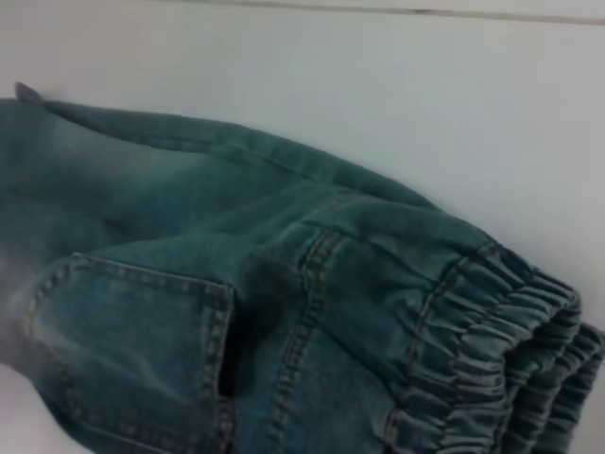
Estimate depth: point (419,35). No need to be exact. 384 mm
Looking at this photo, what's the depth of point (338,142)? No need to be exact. 368 mm
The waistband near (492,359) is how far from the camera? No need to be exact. 218 mm
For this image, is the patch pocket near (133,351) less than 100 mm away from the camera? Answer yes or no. No
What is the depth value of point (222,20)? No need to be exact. 469 mm
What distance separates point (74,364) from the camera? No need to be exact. 334 mm
